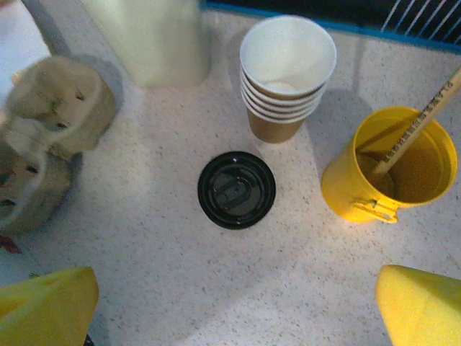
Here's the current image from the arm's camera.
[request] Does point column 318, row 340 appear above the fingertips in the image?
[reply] no
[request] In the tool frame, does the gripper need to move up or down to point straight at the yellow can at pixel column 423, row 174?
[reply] down
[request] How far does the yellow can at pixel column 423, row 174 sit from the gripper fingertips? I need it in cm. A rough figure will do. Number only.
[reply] 28
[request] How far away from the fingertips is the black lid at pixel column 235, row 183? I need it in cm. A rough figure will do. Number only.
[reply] 25
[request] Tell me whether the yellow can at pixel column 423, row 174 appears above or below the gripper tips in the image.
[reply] above
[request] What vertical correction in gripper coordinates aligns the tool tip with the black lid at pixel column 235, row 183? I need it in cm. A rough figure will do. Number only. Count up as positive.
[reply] -9
